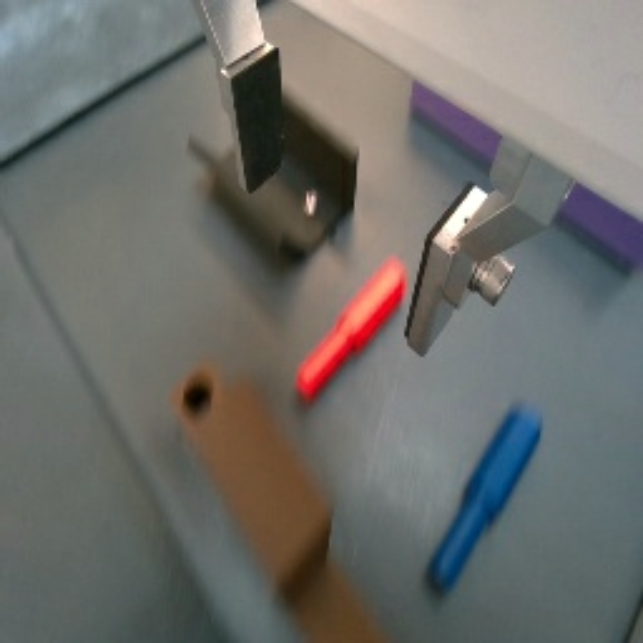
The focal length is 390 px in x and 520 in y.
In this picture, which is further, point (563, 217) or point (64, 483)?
point (563, 217)

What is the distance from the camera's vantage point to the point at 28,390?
0.24 metres

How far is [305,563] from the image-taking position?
16.3cm

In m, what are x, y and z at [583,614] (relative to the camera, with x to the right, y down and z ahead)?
(0.154, 0.125, 0.221)

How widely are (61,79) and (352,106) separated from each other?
299 millimetres

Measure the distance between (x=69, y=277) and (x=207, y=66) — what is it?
0.787 feet

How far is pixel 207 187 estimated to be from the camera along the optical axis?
1.195 feet

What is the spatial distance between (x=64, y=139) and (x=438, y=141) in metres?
0.38

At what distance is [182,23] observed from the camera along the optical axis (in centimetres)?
44.7

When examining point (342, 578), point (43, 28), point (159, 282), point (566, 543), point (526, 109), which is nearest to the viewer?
point (526, 109)

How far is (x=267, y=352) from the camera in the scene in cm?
29.2

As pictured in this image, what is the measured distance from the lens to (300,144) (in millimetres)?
353

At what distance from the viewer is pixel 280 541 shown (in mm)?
145

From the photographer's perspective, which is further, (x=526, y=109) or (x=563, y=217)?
(x=563, y=217)

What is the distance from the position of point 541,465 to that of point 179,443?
0.24 m

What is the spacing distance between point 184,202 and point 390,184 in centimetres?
18.9

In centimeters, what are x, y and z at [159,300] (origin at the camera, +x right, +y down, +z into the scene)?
(-12.4, -1.3, 31.3)

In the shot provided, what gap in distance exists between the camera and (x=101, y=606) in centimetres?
18.8

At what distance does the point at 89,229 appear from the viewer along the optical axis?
0.34m

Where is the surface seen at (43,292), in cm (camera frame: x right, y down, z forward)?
(-22.2, -1.8, 31.8)

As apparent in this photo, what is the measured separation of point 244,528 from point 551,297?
10.99 inches

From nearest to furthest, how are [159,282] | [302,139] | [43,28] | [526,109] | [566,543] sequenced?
[526,109] < [566,543] < [159,282] < [302,139] < [43,28]

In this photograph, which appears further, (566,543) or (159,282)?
(159,282)
